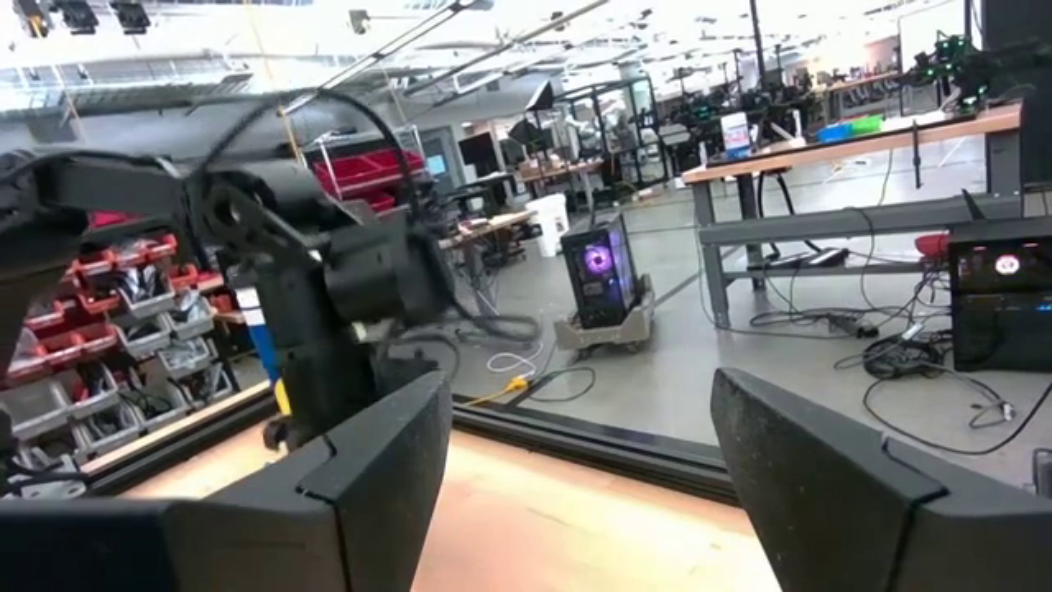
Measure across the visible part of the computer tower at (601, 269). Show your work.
Physical size ~ 48.6 cm
Endpoints: (592, 226), (613, 324)
Size in the image = sqrt((613 - 592)**2 + (324 - 226)**2) = 100 px
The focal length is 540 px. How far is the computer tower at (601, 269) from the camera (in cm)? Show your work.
Distance from the camera = focal length * physical size / size in the image = 540 * 48.6 / 100 = 262.4 cm
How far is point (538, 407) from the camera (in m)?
2.316
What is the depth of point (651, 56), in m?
4.796
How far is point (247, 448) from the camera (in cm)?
64.0
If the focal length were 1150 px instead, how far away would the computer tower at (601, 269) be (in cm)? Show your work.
Distance from the camera = focal length * physical size / size in the image = 1150 * 48.6 / 100 = 558.9 cm
